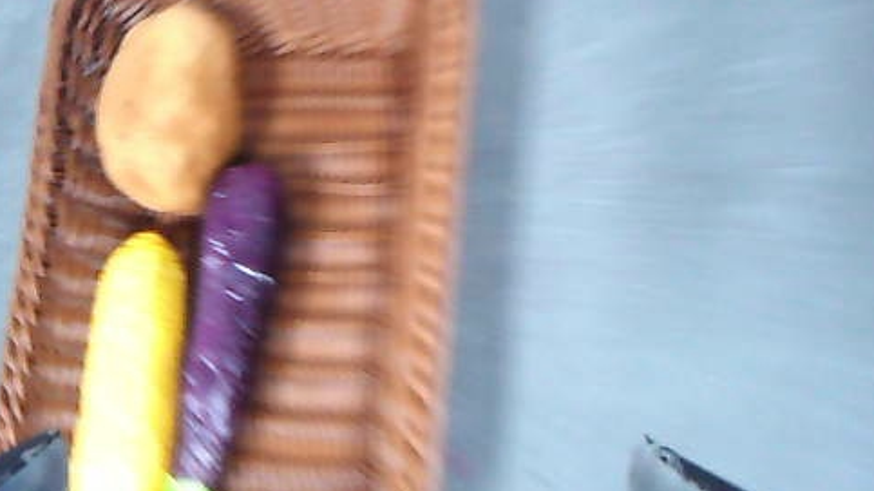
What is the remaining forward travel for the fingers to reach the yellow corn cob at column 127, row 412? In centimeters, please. 19.2 centimeters more.
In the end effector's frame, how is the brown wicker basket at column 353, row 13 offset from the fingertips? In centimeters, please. Shift 0.5 centimeters to the left, 5.8 centimeters up and 27.9 centimeters forward.
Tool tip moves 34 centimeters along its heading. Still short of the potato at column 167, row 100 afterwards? no
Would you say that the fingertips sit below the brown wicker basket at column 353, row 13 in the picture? Yes.
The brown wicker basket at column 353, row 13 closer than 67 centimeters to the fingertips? yes
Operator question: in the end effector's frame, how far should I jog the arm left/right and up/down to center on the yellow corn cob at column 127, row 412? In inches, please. To center the yellow corn cob at column 127, row 412 on the tool axis, the gripper moves 4.0 inches to the left and 3.9 inches down.
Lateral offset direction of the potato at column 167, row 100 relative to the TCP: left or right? For the potato at column 167, row 100, it's left.
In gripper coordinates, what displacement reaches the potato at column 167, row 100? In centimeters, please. The hand-frame displacement from the fingertips to the potato at column 167, row 100 is 8.4 centimeters to the left, 2.4 centimeters up and 24.2 centimeters forward.
